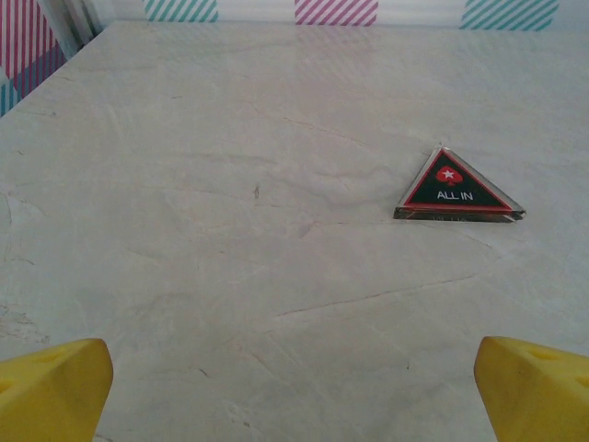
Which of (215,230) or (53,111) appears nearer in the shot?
(215,230)

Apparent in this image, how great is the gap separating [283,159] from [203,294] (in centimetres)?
10.7

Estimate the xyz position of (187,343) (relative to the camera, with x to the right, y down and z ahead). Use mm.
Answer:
(-45, 54, 160)

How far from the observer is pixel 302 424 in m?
0.138

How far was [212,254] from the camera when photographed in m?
0.192

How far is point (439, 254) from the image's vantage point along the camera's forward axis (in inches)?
7.34

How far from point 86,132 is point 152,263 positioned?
5.71 inches

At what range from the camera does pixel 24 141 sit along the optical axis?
0.265m

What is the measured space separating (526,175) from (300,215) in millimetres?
145

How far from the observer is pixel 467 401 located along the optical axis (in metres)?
0.141

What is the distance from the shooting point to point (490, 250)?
18.7cm

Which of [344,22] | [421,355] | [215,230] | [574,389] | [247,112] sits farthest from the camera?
[344,22]

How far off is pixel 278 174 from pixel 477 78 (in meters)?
0.201

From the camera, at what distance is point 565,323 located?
0.160 m

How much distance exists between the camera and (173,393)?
146 mm

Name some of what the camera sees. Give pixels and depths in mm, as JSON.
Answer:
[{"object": "red-and-black triangle", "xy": [457, 188], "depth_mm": 207}]

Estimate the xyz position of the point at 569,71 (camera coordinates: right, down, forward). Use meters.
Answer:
(0.238, -0.128, 0.304)

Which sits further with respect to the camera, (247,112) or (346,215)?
(247,112)
